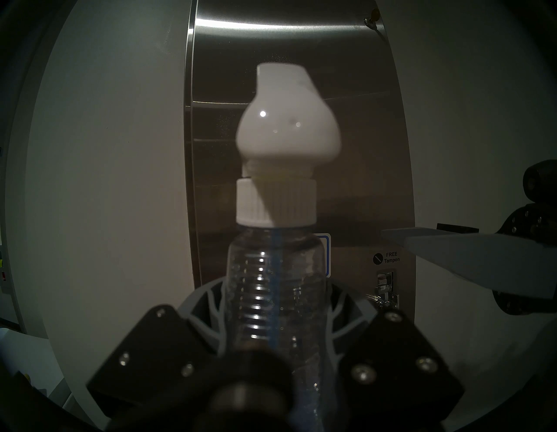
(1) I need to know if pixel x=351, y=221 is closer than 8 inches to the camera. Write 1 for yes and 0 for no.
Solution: 0
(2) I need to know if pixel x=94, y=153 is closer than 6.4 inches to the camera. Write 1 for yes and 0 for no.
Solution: 0
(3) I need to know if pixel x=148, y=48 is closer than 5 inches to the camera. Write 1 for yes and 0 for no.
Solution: 0
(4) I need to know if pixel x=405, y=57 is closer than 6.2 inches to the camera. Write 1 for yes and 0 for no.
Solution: 0
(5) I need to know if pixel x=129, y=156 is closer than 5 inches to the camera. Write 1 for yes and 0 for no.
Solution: 0
